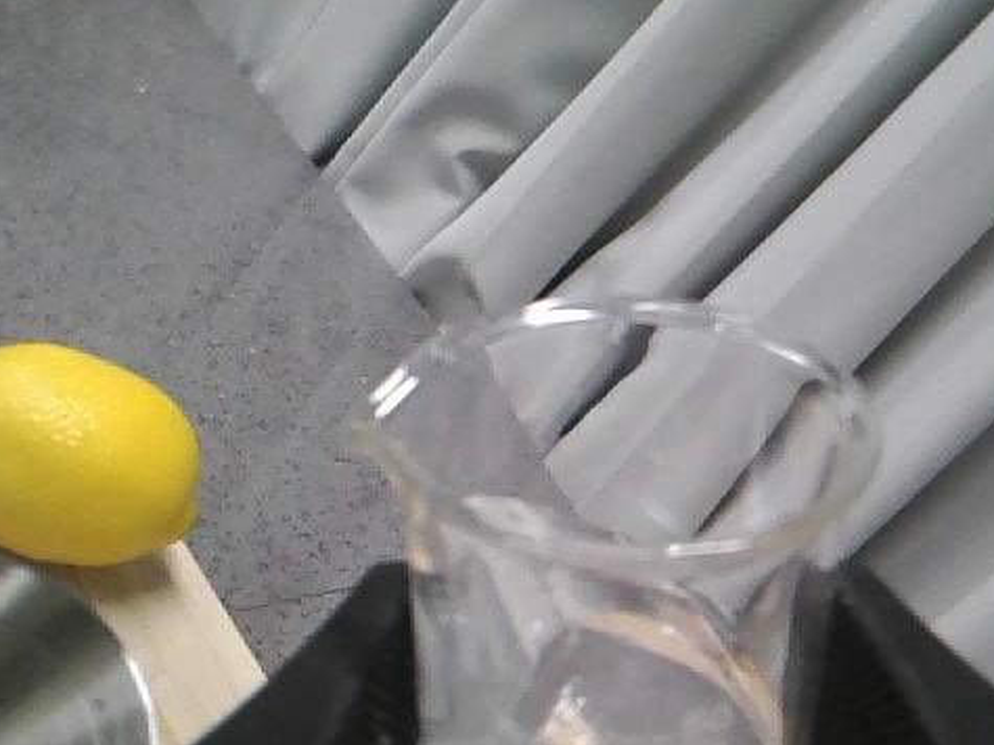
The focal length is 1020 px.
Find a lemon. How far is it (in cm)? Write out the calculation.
Position in the image: (72, 455)
Edge pixels: (74, 350), (74, 563)
Size in the image = 563 - 350 = 213 px
True size ~ 6.6 cm
Distance = focal length * true size / size in the image = 1020 * 6.6 / 213 = 31.6 cm
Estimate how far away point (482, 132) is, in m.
0.75
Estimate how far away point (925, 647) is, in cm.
9.3
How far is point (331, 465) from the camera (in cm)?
52.4
